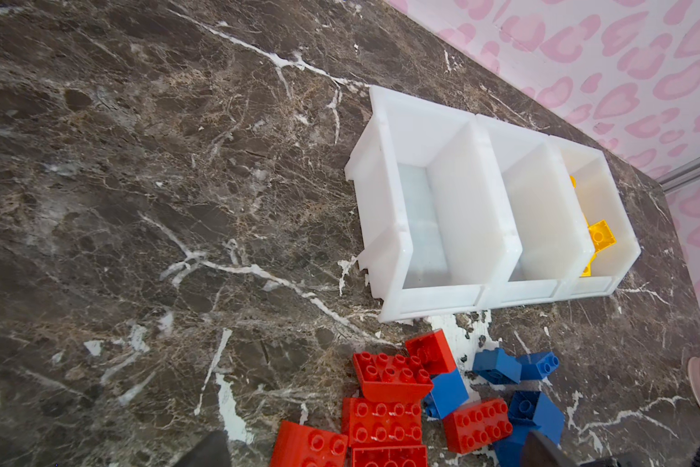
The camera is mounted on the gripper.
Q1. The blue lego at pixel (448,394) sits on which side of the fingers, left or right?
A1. Right, that's it.

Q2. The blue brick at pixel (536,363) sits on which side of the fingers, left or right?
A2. Right, that's it.

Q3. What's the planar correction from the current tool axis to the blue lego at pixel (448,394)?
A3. In the end effector's frame, pointing the fingers straight at the blue lego at pixel (448,394) calls for a shift of 2.7 inches to the right and 5.1 inches down.

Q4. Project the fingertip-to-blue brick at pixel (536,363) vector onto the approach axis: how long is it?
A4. About 6.8 inches along the axis.

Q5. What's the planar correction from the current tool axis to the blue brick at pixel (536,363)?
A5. You'd move 6.4 inches to the right and 5.0 inches down.

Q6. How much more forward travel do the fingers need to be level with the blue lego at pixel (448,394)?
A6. Still 5.4 inches.

